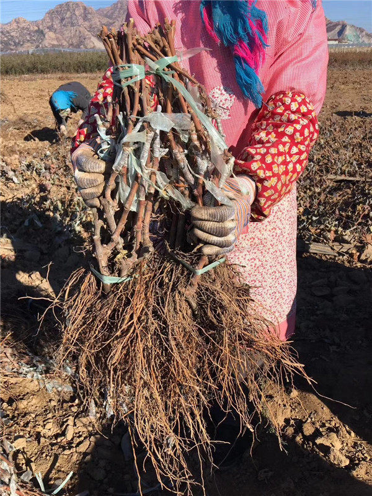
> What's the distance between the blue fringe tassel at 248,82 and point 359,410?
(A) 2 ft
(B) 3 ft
(B) 3 ft
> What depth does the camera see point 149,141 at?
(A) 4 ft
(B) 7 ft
(A) 4 ft
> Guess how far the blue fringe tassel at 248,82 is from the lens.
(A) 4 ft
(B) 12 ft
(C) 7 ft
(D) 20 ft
(A) 4 ft
